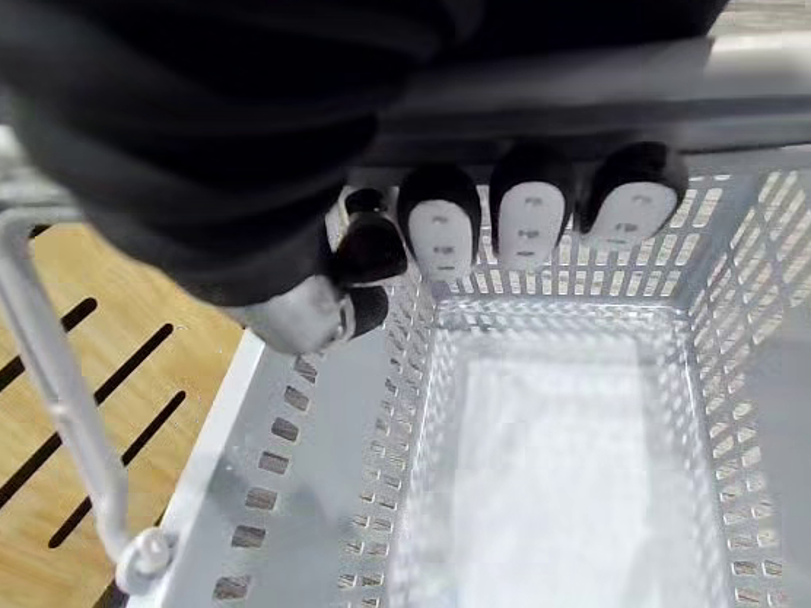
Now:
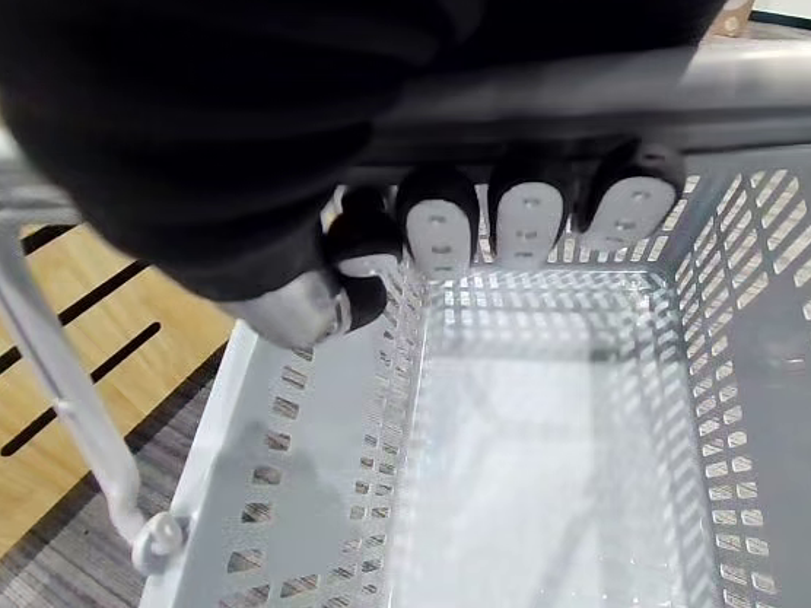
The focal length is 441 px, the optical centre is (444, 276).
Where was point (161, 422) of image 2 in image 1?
hidden
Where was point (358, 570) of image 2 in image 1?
out of view
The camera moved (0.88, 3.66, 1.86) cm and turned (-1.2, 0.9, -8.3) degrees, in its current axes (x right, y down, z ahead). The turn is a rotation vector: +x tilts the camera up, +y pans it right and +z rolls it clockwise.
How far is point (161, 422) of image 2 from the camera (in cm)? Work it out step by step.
Match in image 1: hidden, so can't triangulate
Depth by eye: about 60.5 cm
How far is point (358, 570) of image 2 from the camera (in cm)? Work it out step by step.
Match in image 1: out of view, so can't triangulate
Depth by eye: about 24.9 cm
